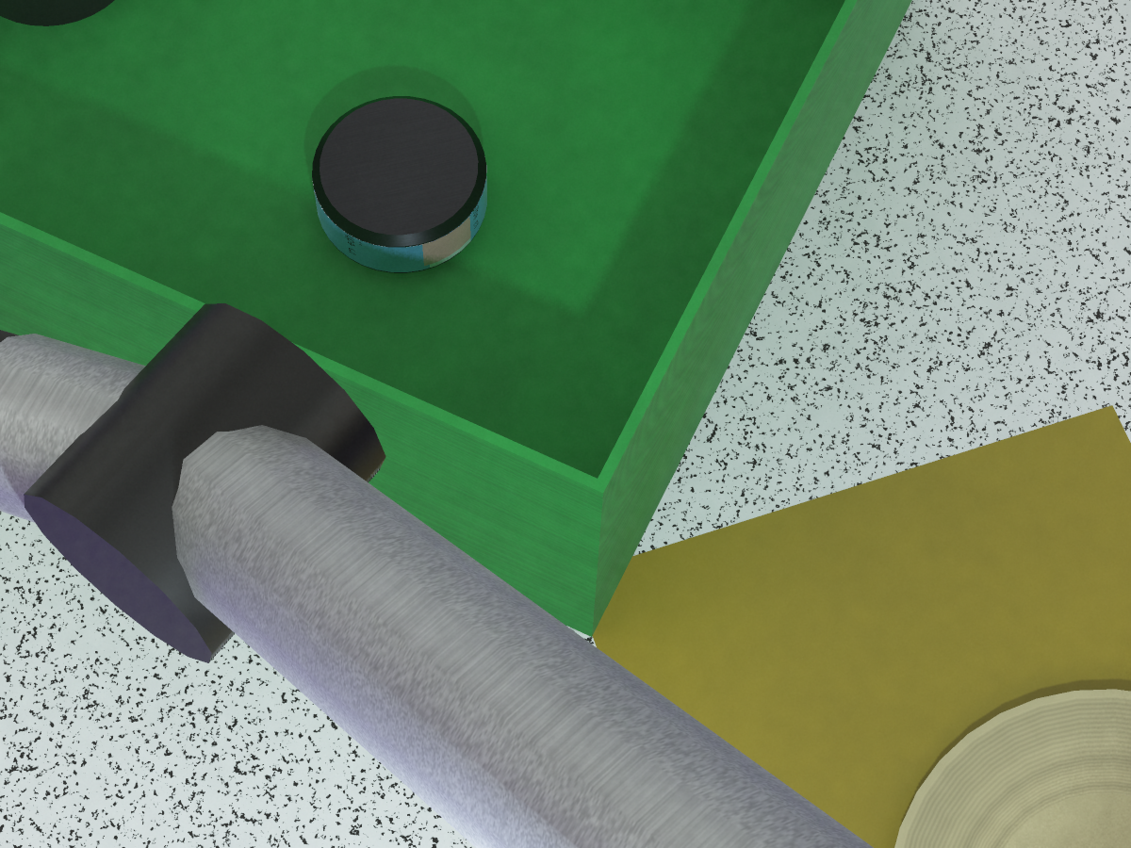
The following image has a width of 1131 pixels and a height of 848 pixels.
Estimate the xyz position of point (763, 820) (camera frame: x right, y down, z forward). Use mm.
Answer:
(38, 76, 447)

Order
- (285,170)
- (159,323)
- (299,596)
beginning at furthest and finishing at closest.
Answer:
(285,170), (159,323), (299,596)

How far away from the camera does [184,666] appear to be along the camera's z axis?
1060 mm

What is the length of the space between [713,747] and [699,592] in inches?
23.91

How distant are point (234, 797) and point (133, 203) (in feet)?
1.016

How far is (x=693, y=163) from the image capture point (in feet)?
3.847

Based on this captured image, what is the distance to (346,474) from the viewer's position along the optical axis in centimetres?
58.9

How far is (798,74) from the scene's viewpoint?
1.195m

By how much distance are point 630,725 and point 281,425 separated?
0.171m

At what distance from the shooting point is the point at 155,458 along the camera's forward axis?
0.601 meters

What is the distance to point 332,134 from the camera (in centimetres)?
113.5

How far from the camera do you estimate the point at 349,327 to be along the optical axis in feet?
3.710

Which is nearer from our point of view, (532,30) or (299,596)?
(299,596)

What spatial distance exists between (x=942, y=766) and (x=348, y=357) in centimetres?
34.1

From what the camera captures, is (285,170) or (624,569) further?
(285,170)

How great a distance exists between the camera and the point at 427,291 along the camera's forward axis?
1.140 meters

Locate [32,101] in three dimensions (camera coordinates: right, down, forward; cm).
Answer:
(-27.1, -16.4, 118.1)
